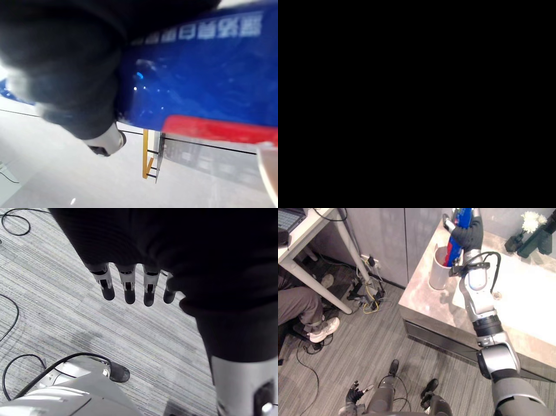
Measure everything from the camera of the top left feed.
- Pixel (x=247, y=195) is how far from the camera?
- 47.7 cm.
- The tube @ (x=195, y=77) is how far from the camera?
- 5.8 cm.
- Pixel (x=21, y=138) is how far from the camera?
- 87.7 cm.
- Pixel (x=201, y=161) is how far from the camera?
- 48.9 cm.
- Pixel (x=174, y=60) is how far from the camera?
- 5.9 cm.
- Pixel (x=90, y=78) is how far from the camera?
- 5.5 cm.
